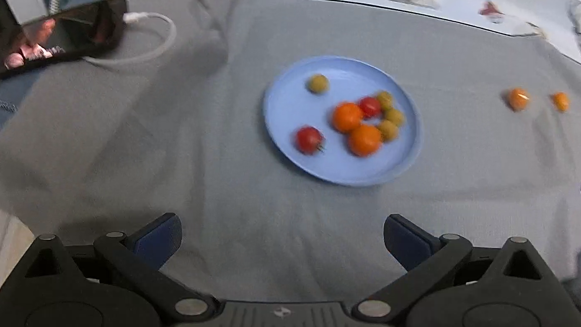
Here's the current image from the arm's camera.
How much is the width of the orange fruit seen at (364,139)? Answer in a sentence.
Width-wise, the orange fruit seen at (364,139) comes in at 4.0 cm.
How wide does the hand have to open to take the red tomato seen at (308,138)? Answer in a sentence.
The real width of the red tomato seen at (308,138) is roughly 3.0 cm.
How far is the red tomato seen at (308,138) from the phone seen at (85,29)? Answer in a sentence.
The real-world distance between the red tomato seen at (308,138) and the phone seen at (85,29) is approximately 25.9 cm.
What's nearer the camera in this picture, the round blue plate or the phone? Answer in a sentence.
In the depth comparison of the round blue plate and the phone, the closer one is the phone.
